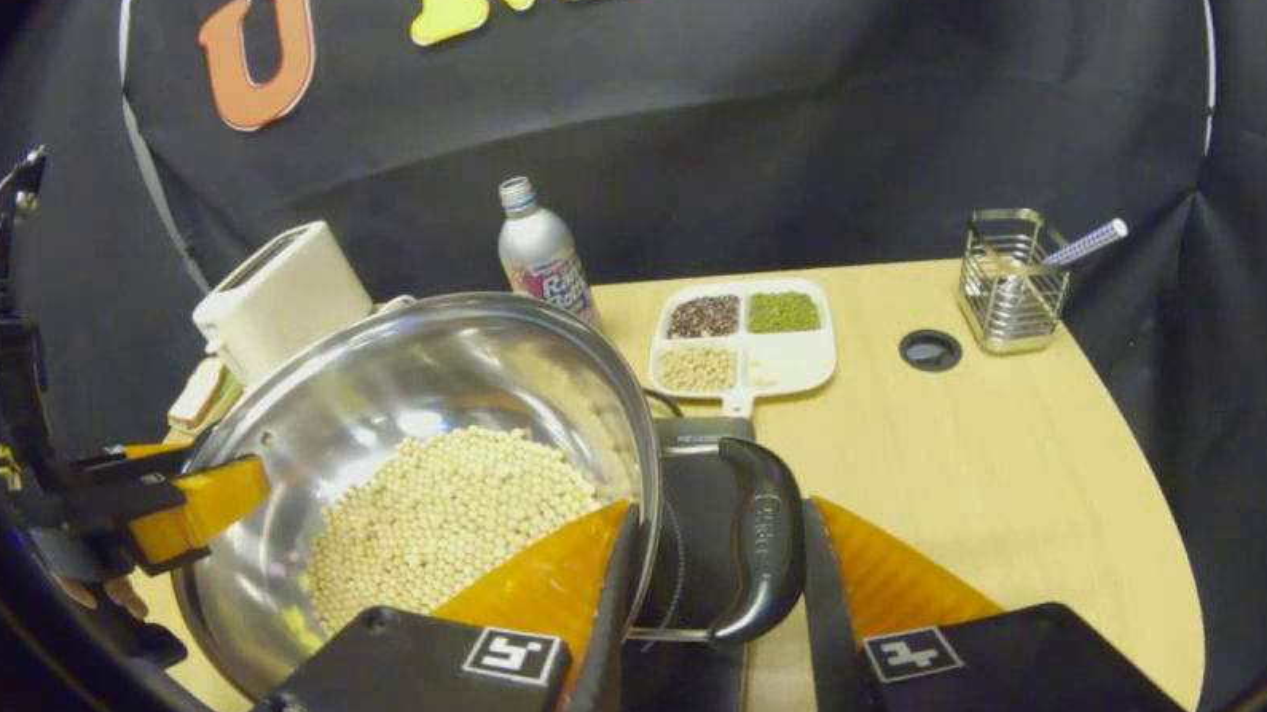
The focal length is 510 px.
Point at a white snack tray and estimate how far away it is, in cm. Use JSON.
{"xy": [786, 362], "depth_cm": 42.0}
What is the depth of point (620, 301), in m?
0.566
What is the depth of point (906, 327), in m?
0.448
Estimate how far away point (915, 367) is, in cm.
39.8
